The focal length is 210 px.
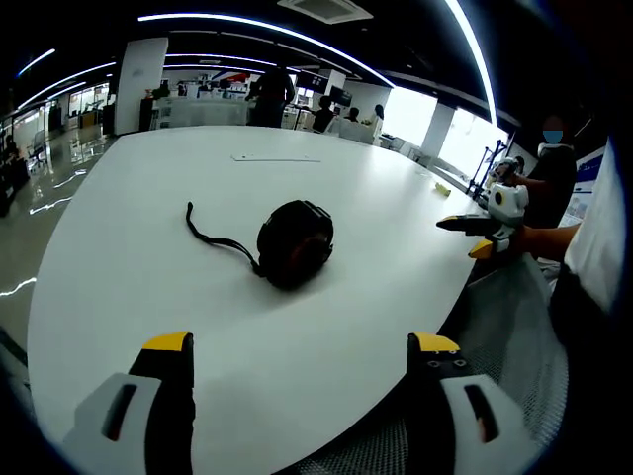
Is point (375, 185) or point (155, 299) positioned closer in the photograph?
point (155, 299)

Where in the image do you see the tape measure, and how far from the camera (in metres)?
[295, 242], 0.201 metres

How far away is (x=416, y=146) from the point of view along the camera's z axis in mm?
4953

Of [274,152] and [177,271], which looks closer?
[177,271]

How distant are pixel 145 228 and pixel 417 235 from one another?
529mm

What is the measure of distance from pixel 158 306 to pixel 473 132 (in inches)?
246.18

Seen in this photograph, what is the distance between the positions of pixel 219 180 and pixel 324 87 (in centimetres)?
388.4

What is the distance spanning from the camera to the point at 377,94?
5.38 m

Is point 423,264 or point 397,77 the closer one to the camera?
point 423,264

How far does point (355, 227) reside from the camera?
0.38m

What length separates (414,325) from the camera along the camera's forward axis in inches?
9.04

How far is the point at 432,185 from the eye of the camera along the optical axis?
3.448ft

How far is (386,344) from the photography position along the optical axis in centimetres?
20.0

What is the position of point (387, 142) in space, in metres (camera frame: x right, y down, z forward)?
(2.102, -2.725, 4.957)

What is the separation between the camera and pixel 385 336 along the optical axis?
0.21 meters

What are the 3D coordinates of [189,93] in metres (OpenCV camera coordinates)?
(-2.853, -3.504, 3.363)

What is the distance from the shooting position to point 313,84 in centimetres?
297.4

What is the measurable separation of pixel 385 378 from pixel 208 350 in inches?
6.73
